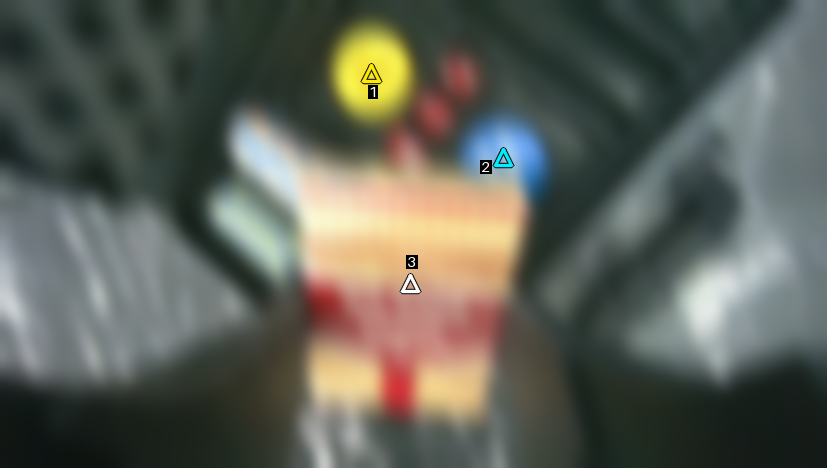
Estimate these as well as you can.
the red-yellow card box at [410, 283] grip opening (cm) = 6.2
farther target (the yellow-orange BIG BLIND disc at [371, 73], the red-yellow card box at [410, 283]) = yellow-orange BIG BLIND disc
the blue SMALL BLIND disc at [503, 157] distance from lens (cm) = 24.3
